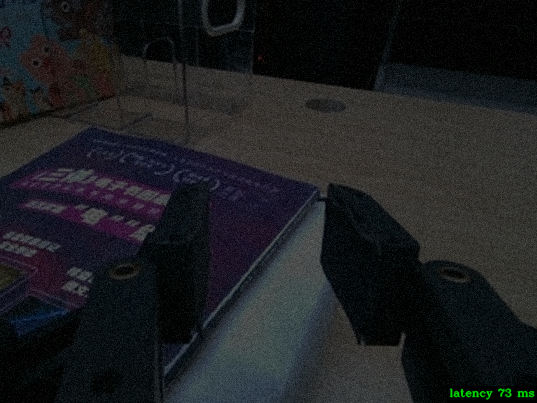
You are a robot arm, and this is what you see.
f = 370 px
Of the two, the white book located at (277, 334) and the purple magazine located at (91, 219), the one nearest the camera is the white book.
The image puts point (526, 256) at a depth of 243mm.
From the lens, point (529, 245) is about 252mm away.
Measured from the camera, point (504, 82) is 1641mm away.
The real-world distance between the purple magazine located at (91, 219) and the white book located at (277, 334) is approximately 105mm.
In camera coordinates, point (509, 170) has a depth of 340mm.
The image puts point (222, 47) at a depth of 389mm.
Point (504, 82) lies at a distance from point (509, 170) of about 1596mm.
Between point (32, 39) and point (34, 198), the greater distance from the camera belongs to point (32, 39).
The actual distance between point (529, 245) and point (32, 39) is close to 483mm.
